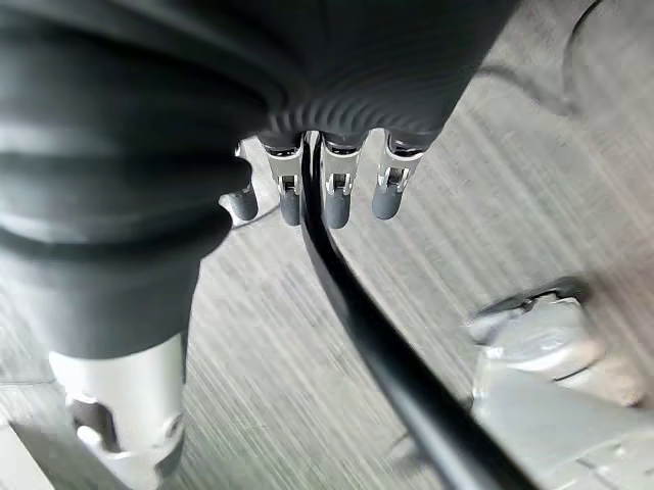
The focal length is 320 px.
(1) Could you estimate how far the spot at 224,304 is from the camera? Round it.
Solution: ~32 inches.
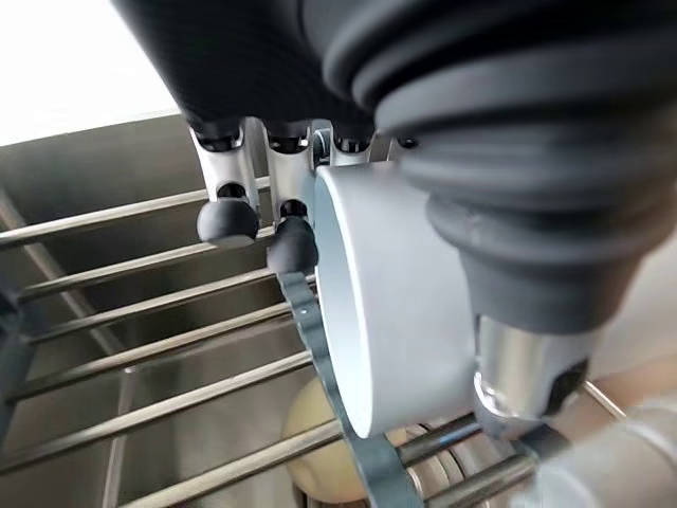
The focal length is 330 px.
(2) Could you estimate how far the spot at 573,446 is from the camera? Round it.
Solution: ~4 inches.
